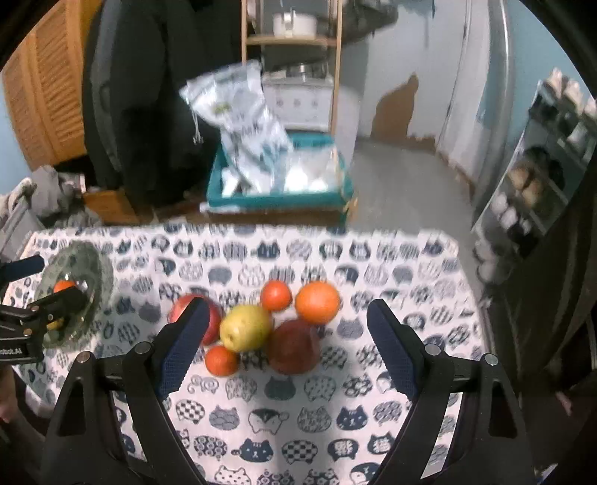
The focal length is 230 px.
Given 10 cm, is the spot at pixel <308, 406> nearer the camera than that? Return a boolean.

False

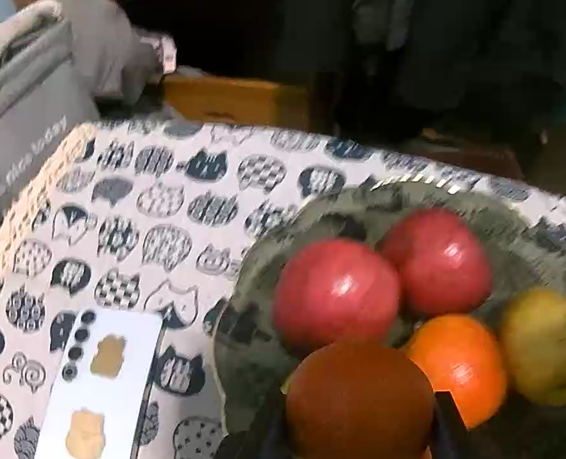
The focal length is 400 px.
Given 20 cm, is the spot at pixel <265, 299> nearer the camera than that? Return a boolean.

False

